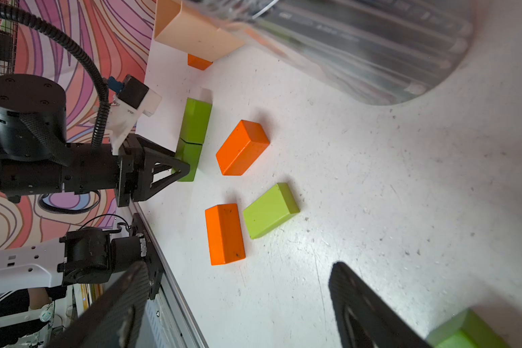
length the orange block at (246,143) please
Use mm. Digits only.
67
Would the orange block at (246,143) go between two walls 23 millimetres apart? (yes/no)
No.
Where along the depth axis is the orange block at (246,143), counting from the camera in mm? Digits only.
236
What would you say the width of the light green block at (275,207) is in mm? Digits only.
32
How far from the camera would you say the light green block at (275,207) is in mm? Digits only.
217
